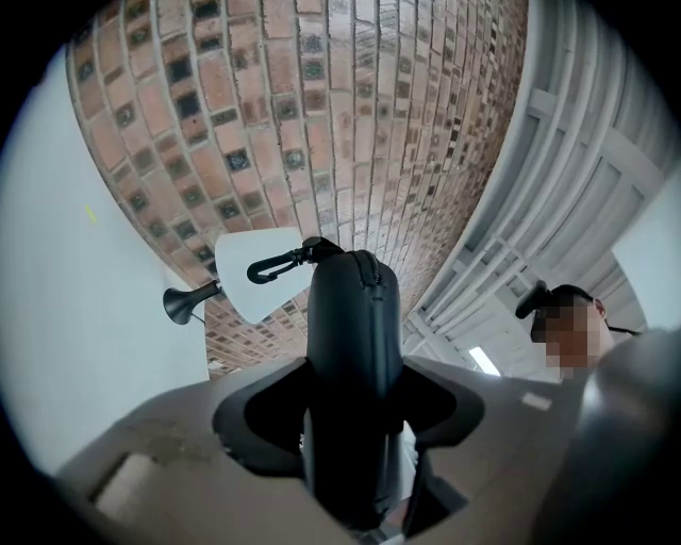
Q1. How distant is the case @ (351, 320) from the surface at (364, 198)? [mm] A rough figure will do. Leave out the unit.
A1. 491

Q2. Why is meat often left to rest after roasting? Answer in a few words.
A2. So it keeps its juices

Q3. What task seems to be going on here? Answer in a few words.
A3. Picking up a zippered case

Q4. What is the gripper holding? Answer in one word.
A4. Case

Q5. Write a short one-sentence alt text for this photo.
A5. A gripper holds a black zippered case with a clip, with a brick wall, a white lamp and a person in the background.

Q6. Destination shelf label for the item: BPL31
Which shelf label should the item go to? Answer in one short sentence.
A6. The item should go to the shelf labelled BPL31.

